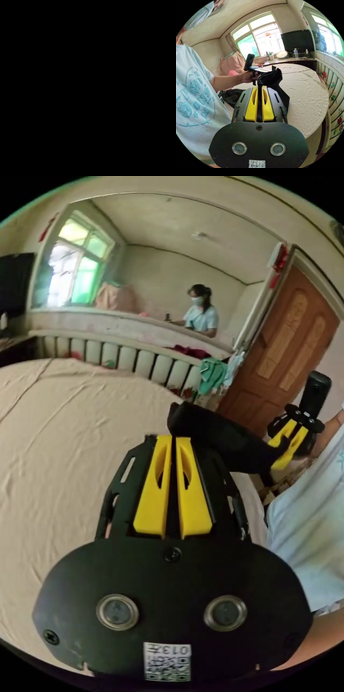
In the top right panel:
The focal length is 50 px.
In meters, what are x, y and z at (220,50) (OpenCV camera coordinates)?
(-2.042, -1.788, 2.095)

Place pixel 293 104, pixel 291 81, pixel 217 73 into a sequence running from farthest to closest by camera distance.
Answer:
pixel 217 73
pixel 291 81
pixel 293 104

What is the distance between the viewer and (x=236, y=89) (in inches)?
25.62

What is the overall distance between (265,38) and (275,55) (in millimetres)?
819

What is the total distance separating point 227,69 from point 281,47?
7.676 feet

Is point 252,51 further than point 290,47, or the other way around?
point 252,51

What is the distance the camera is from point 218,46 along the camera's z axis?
1940mm

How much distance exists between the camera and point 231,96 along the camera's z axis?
564 millimetres

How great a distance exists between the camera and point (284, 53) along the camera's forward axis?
4.351ft

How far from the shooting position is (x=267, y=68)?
110.6 centimetres

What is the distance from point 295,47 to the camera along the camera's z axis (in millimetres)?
1111

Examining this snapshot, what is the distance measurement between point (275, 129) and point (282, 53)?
5.798 ft

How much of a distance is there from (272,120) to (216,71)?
2851mm

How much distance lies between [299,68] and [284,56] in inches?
30.14

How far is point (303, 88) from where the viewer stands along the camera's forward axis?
382mm

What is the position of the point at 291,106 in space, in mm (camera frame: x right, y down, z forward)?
(212, 146, 308)

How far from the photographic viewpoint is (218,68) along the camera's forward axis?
205.2 centimetres

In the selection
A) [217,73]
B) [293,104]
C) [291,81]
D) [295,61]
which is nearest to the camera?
[293,104]

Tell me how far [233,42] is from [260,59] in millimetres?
1514

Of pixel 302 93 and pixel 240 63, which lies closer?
pixel 302 93

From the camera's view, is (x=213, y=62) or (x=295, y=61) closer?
(x=295, y=61)

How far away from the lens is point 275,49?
1.738 meters

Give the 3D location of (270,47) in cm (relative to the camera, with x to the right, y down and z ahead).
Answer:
(41.8, -135.7, 176.9)
